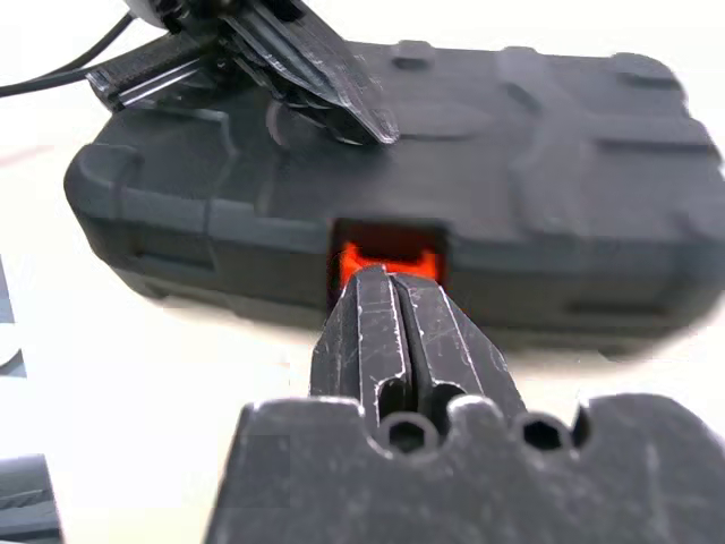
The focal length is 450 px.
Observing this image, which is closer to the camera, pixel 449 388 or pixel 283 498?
pixel 283 498

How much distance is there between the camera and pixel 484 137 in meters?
0.168

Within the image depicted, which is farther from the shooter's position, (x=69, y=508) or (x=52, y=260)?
(x=52, y=260)

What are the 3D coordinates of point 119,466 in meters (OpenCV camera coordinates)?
(-0.081, 0.068, 0.151)

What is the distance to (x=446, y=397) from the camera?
6.3 cm

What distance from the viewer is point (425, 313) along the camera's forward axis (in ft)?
0.251

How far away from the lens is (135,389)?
0.549 ft

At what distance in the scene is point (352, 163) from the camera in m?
0.157

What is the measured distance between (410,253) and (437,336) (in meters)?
0.076

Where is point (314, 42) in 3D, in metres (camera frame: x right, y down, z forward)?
(-0.015, -0.079, 0.157)

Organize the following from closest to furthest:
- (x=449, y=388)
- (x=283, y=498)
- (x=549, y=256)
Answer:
(x=283, y=498) → (x=449, y=388) → (x=549, y=256)

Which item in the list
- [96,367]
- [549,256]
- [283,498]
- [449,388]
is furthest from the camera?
[96,367]

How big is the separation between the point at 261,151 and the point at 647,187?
0.135 m

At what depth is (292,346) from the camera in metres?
0.179

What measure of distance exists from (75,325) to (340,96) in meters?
0.142

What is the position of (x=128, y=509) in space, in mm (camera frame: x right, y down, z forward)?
(-74, 78, 143)

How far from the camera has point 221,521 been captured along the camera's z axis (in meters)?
0.039

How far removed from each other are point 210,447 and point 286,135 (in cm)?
11.5

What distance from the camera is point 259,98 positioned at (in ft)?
0.590

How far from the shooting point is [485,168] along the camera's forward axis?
0.157 metres

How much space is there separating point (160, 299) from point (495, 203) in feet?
0.466

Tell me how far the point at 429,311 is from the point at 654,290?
112mm

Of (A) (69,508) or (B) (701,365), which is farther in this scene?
(B) (701,365)
